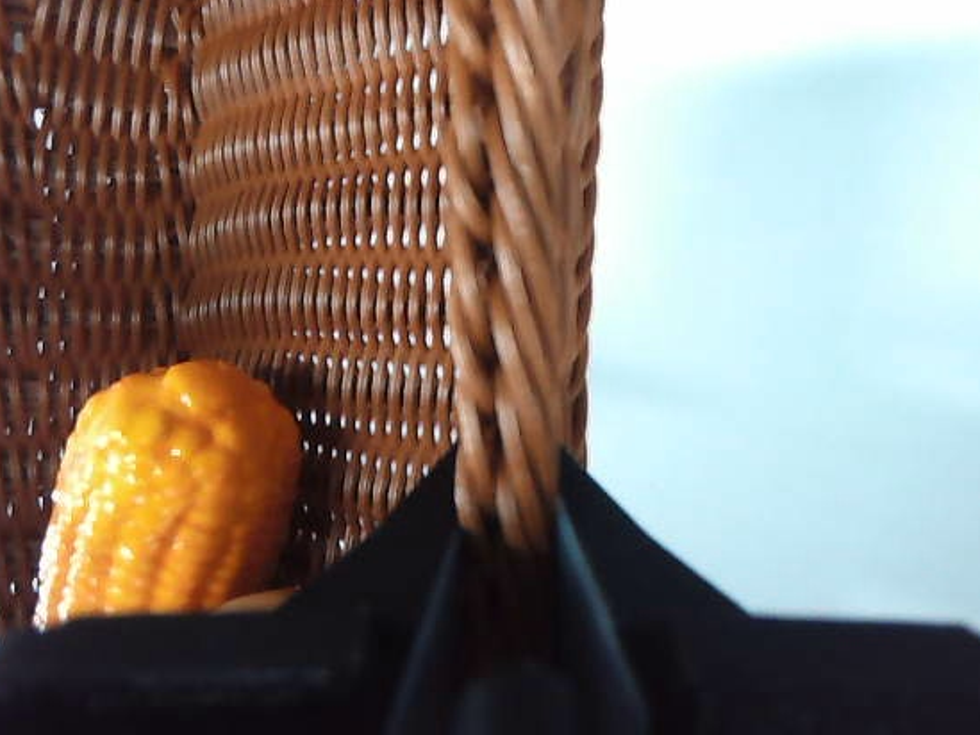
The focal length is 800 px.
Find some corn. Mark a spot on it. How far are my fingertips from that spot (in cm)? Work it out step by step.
Where the fingertips would meet: pixel (513, 497), depth ≈ 12.3 cm
Corn: pixel (172, 495), depth ≈ 17.0 cm
Forward = object depth - fingertip depth = 17.0 - 12.3 = 4.7 cm
Right of the fingertips ≈ -7.1 cm
Down from the fingertips ≈ 1.1 cm
Total distance = sqrt(forward^2 + right^2 + down^2) = sqrt(4.7^2 + (-7.1)^2 + 1.1^2) = 8.6 cm
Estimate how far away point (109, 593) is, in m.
0.17
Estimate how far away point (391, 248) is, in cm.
19.3
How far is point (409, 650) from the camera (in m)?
0.07
